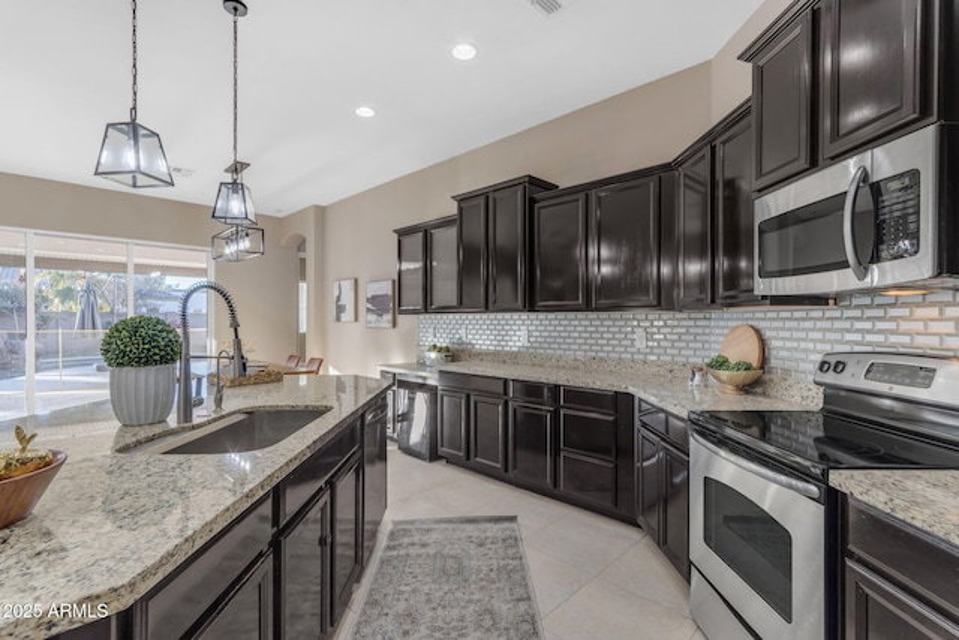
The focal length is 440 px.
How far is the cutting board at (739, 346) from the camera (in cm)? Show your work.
Edges: (719, 350), (764, 350)
Physical size ≈ 26.7 cm
Size in the image = 764 - 719 = 45 px
Depth = focal length × physical size / size in the image = 440 × 26.7 / 45 = 261.1 cm
